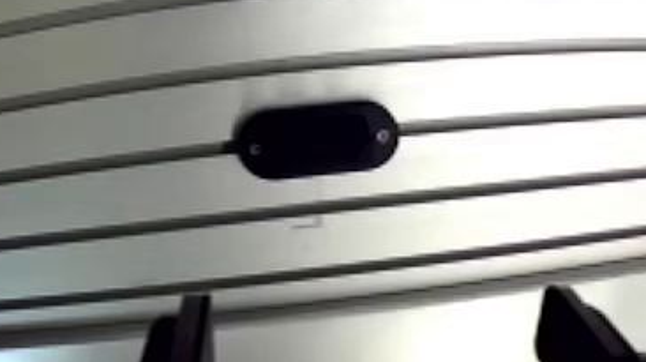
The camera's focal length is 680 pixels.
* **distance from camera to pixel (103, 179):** 43.6 centimetres.
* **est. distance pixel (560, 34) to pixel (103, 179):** 32.4 centimetres.
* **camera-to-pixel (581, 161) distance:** 47.4 centimetres.
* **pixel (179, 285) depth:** 47.5 centimetres.
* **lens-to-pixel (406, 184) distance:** 46.5 centimetres.
